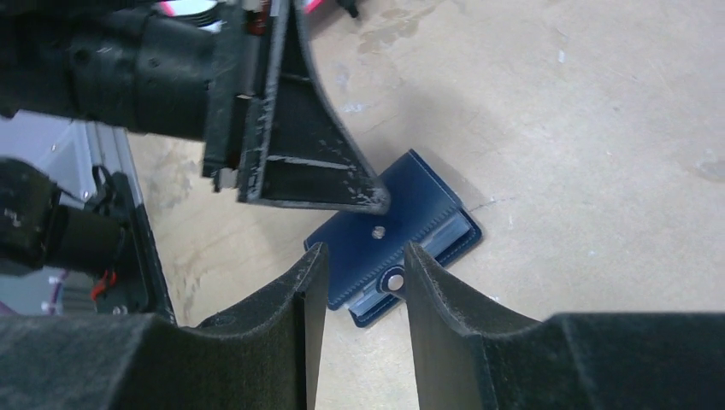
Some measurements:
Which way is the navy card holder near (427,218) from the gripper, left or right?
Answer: Right
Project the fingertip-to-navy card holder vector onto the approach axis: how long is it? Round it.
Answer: About 2 in
